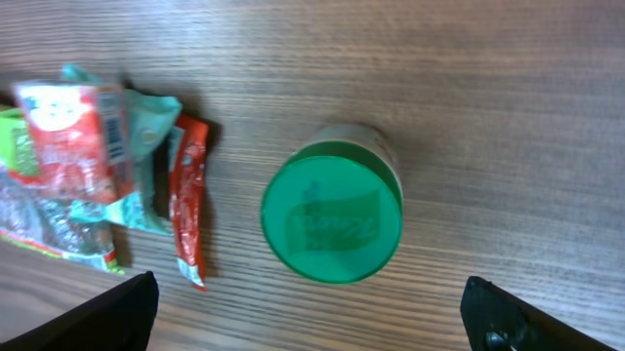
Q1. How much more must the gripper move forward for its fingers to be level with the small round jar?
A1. 5 centimeters

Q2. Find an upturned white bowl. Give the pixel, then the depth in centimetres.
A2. No upturned white bowl in this image

